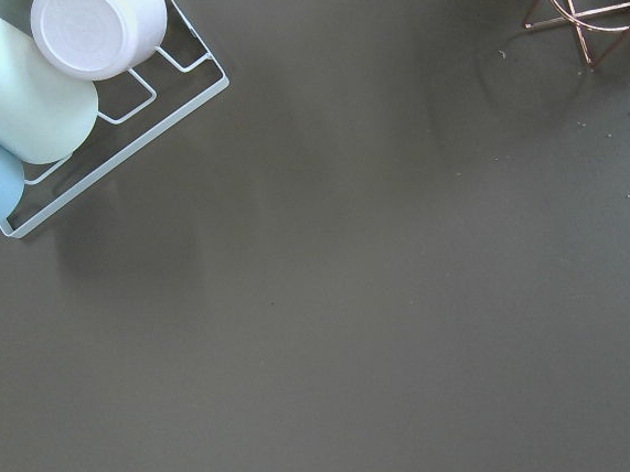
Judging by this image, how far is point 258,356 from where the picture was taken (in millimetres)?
405

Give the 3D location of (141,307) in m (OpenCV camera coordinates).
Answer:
(-0.142, 0.058, 0.418)

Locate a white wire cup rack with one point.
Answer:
[116, 105]

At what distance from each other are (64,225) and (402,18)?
1.094 ft

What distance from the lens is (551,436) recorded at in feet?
1.246

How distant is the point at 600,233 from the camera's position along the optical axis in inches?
15.47

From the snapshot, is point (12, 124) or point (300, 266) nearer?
point (12, 124)

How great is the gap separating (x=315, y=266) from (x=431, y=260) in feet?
0.300

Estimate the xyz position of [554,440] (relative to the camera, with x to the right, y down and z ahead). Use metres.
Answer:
(0.175, 0.149, 0.379)

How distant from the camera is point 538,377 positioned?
0.385 metres

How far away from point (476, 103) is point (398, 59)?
0.072 metres

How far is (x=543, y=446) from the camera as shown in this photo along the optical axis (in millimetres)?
379

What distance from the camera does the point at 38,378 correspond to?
0.419 m

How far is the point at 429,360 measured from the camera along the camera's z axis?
0.393 meters

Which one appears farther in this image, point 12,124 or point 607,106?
point 607,106

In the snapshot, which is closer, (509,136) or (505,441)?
(505,441)

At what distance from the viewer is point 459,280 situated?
398 millimetres

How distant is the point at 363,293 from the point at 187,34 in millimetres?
265
